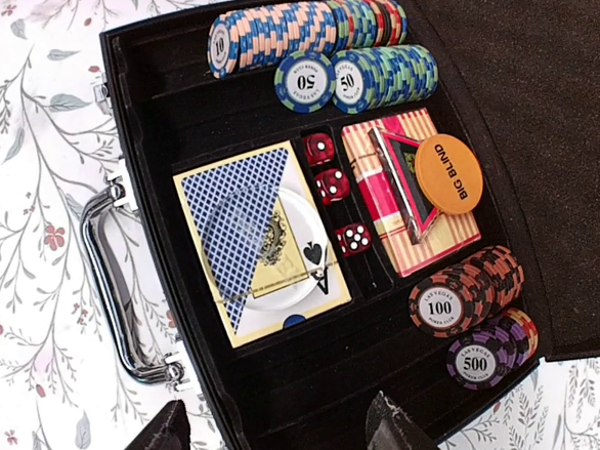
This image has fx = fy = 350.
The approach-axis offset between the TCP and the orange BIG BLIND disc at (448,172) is 11.6 centimeters.
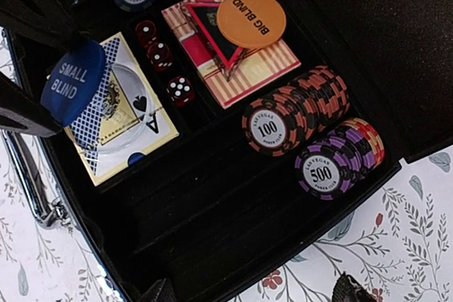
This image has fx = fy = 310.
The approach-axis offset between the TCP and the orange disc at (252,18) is 15.1 centimeters.
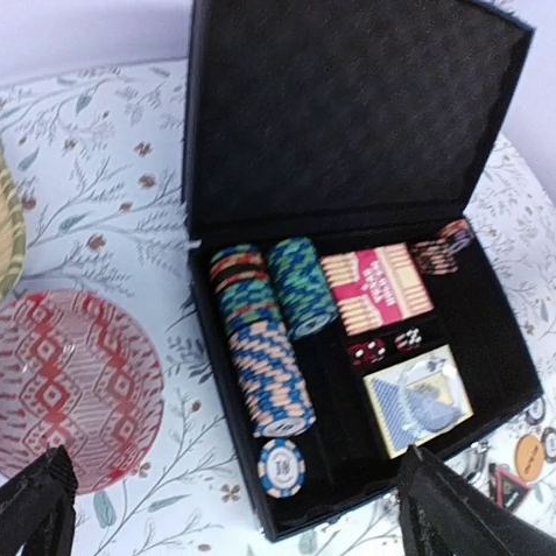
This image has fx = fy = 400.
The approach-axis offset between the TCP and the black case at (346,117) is 21.9 centimeters.
